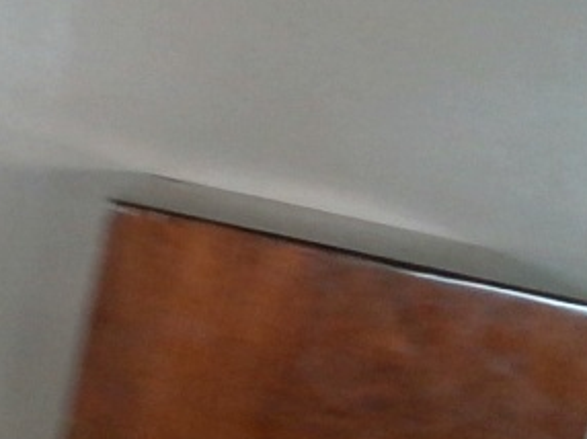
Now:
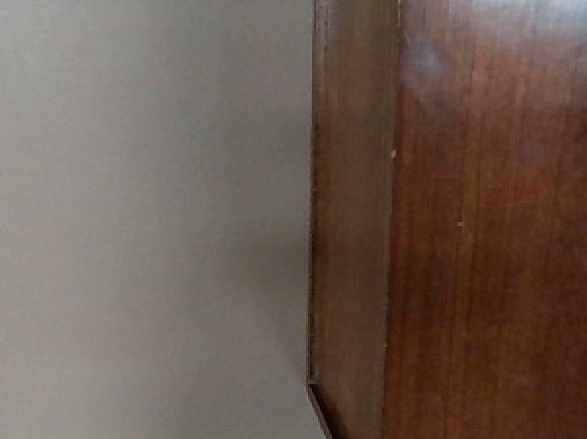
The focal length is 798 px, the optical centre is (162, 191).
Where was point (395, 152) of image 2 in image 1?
[70, 417]
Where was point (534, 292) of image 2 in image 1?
out of view
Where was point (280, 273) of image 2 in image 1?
out of view
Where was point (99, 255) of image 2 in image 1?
out of view
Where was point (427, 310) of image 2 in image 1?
out of view
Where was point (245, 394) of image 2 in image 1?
out of view
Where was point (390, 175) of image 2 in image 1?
[65, 437]
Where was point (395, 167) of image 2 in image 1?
[68, 431]
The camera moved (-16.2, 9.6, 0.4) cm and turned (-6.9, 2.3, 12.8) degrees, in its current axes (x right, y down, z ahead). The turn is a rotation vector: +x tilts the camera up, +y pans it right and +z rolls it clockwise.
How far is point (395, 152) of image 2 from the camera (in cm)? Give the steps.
Same point in image 1: (70, 417)
Lens distortion: small
With the camera's turn undone = (70, 417) rotated by (6.9, -2.3, -12.8) degrees = (81, 335)
Disparity in x = 81 − 395 = -314 px
Pixels from centre = 81 − 162 = -81 px
Depth = (focal length × move right − pixels from centre × move ahead) ÷ disparity = (798 × (-16.2) − (-81) × 0.4) ÷ (-314) = (-12927.6 − (-32.4)) ÷ (-314) = -12895.2 ÷ (-314) = 41.1 cm
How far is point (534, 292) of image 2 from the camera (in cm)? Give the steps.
Same point in image 1: out of view, so can't triangulate
Depth by eye ≈ 42.5 cm
